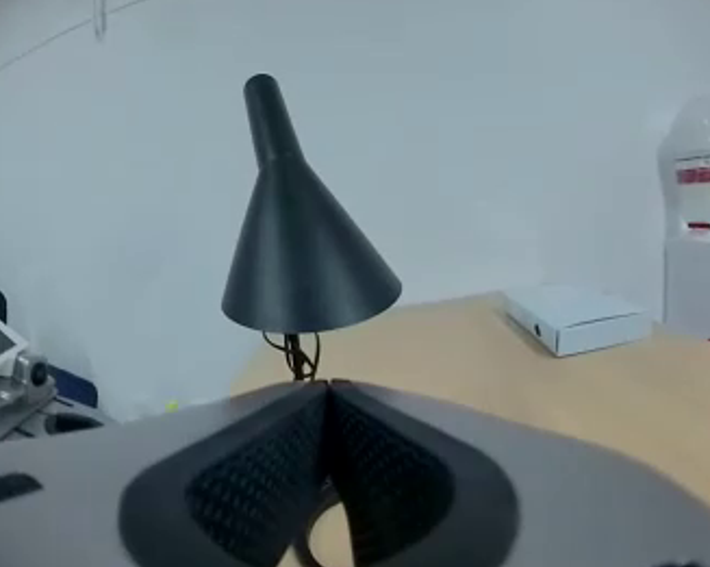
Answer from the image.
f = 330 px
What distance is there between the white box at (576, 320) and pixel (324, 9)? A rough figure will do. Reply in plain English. That's roughly 50 inches.
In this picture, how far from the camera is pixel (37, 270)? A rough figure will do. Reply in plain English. 46 inches from the camera.
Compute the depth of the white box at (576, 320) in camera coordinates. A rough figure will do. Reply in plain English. I'd estimate 25 inches.
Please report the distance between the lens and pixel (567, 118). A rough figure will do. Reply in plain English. Its depth is about 41 inches.
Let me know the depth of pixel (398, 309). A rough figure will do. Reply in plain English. 45 inches, roughly.
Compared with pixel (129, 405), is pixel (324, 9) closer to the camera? yes
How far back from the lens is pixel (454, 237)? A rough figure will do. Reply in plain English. I'd say 44 inches.
